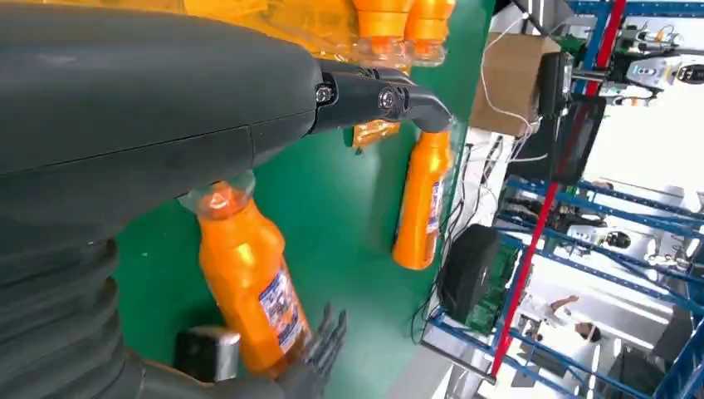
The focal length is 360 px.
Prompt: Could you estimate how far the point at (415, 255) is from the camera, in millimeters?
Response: 675 mm

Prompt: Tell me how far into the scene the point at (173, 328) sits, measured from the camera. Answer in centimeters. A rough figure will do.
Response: 36 cm

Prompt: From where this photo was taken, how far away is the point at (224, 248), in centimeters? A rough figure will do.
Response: 31 cm

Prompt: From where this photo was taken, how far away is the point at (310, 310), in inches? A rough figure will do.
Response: 22 in

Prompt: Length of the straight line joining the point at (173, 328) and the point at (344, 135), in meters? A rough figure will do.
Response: 0.30 m

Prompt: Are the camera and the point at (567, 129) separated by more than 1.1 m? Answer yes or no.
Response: yes

